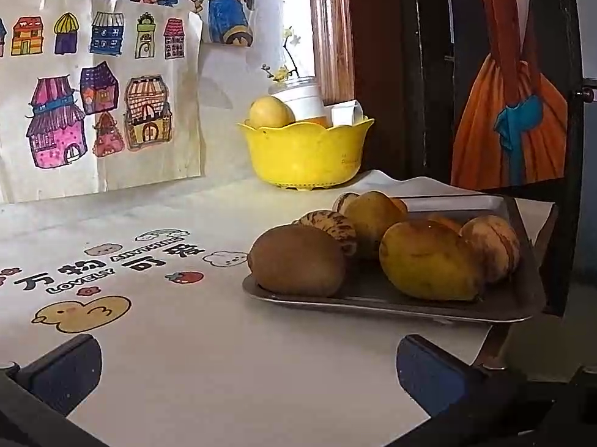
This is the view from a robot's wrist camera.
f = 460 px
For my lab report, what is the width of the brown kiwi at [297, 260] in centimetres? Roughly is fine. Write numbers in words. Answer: seven centimetres
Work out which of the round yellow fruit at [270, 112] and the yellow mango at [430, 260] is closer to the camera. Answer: the yellow mango
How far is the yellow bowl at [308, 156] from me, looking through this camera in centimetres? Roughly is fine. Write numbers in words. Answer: sixty-two centimetres
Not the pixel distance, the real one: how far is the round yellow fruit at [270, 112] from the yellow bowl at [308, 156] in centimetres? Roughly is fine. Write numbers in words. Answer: eight centimetres
